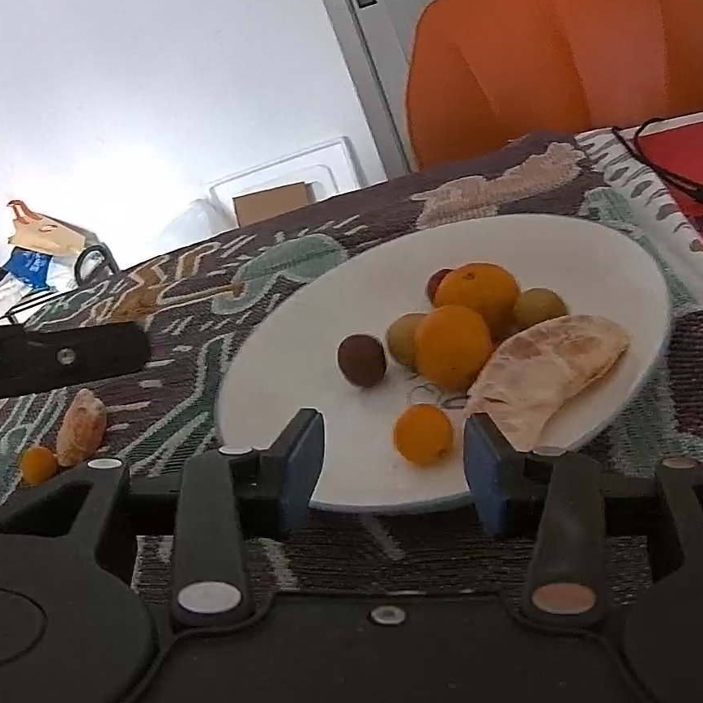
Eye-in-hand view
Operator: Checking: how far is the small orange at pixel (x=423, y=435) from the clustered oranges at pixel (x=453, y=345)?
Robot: Around 4.5 centimetres.
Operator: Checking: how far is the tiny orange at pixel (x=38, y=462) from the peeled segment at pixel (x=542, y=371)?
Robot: Around 29.3 centimetres.
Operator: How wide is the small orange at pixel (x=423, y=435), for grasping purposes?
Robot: Around 2.4 centimetres.
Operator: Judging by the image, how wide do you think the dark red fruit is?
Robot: Around 2.4 centimetres.
